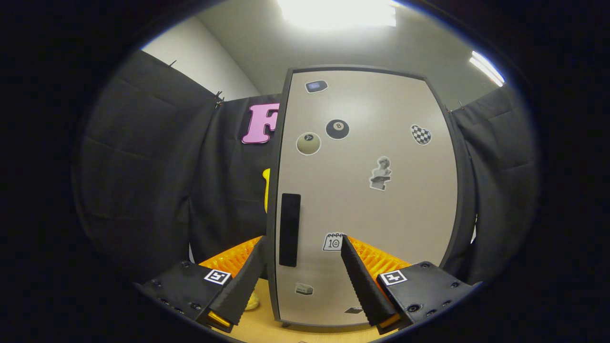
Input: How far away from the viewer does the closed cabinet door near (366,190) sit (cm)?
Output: 24.0 cm
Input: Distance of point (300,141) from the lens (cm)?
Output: 27.9 cm
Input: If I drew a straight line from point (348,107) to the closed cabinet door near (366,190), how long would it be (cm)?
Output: 18.6 cm
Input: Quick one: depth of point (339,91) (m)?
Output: 0.280 m
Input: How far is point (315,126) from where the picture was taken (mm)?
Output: 278 mm
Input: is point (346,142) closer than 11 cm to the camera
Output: no
